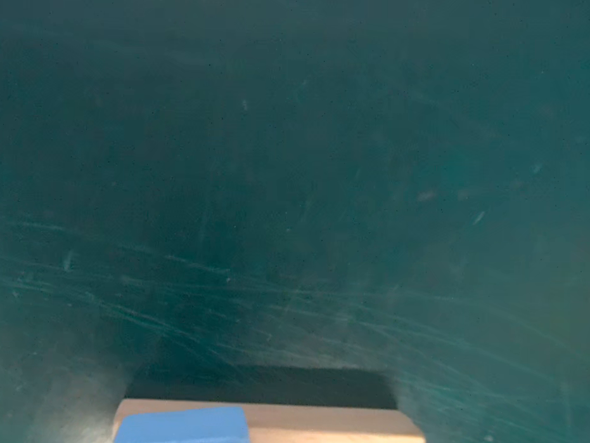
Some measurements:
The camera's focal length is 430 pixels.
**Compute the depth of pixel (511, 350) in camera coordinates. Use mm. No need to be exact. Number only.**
125

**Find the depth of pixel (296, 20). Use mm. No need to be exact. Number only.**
109

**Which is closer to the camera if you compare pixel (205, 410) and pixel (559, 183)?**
pixel (205, 410)

